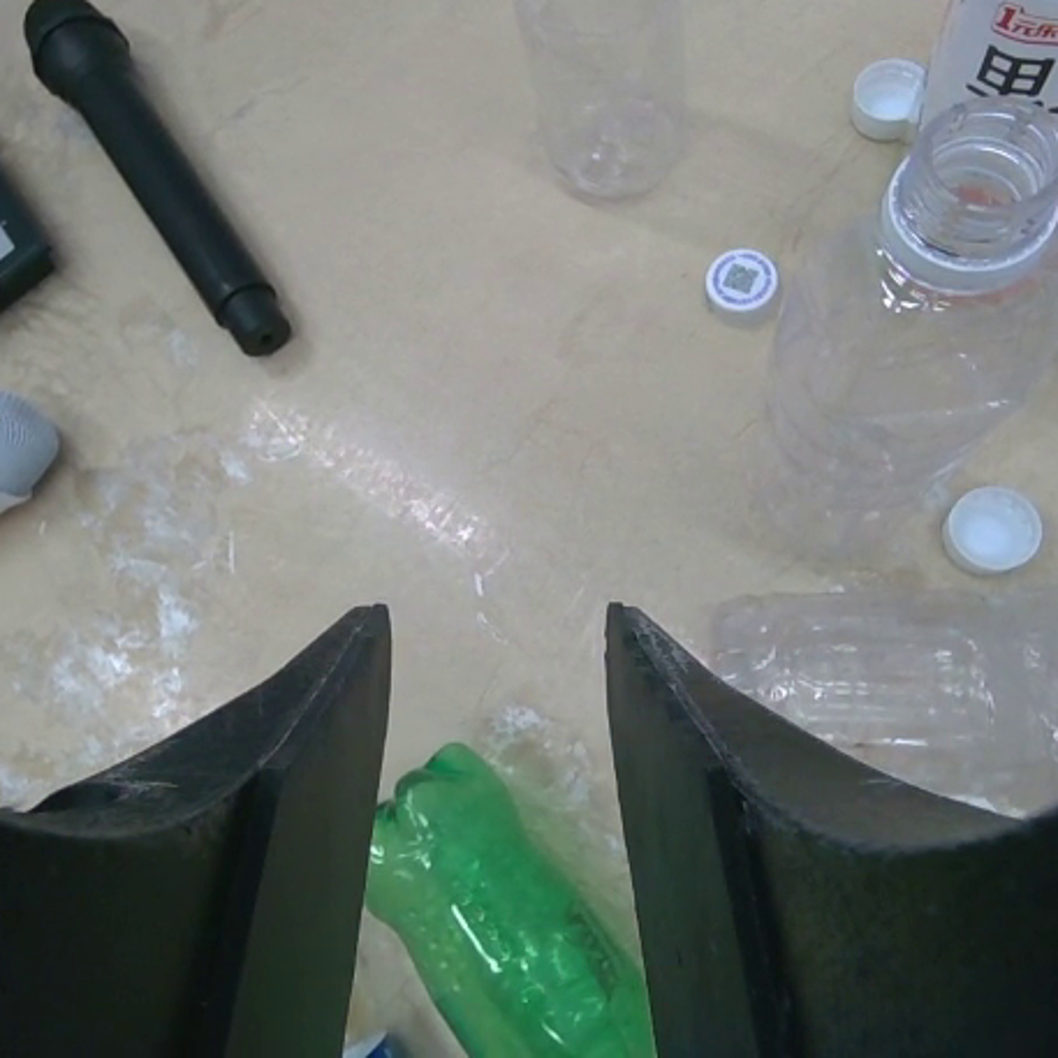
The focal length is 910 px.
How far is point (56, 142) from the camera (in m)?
0.490
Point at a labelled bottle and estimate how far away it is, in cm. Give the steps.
Location: (924, 322)
Endpoints: (825, 240), (1009, 413)
Size in the image = sqrt((1009 - 825)**2 + (413 - 240)**2) = 253 px
Real size ~ 5.8 cm
Distance from the camera = focal length * real size / size in the image = 910 * 5.8 / 253 = 20.9 cm
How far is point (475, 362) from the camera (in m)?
0.404
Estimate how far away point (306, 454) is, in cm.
40.9
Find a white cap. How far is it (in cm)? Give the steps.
Location: (996, 531)
Endpoints: (986, 487), (1000, 573)
Size in the image = sqrt((1000 - 986)**2 + (573 - 487)**2) = 87 px
Real size ~ 3.3 cm
Distance from the camera = focal length * real size / size in the image = 910 * 3.3 / 87 = 34.5 cm
